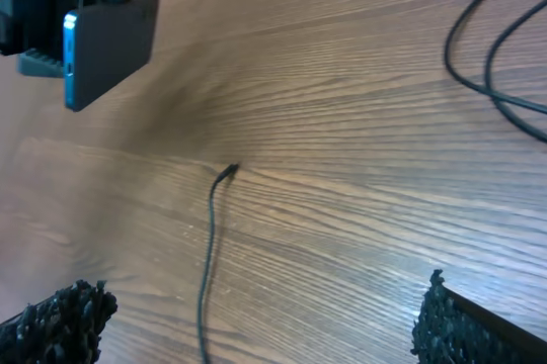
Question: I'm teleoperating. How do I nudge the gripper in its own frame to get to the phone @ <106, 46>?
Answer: 12.9 cm to the left, then 6.1 cm up, then 21.3 cm forward

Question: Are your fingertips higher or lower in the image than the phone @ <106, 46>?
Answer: lower

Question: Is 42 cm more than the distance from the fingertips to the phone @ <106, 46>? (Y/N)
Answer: Y

